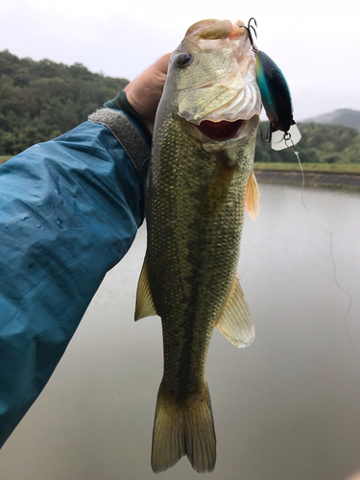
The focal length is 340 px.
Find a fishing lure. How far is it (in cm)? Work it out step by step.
Position in the image: (275, 98)
Edges: (252, 17), (288, 147)
Size in the image = sqrt((288 - 252)^2 + (147 - 17)^2) = 135 px
Actual size ≈ 10.5 cm
Depth = focal length * actual size / size in the image = 340 * 10.5 / 135 = 26.4 cm
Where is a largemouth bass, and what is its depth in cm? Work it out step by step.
Position in the image: (197, 228)
Edges: (170, 466), (216, 20)
Size in the image = sqrt((216 - 170)^2 + (466 - 20)^2) = 448 px
Actual size ≈ 39.0 cm
Depth = focal length * actual size / size in the image = 340 * 39.0 / 448 = 29.6 cm
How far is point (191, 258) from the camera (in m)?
0.296
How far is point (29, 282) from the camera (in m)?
0.241
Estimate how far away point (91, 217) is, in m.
0.301
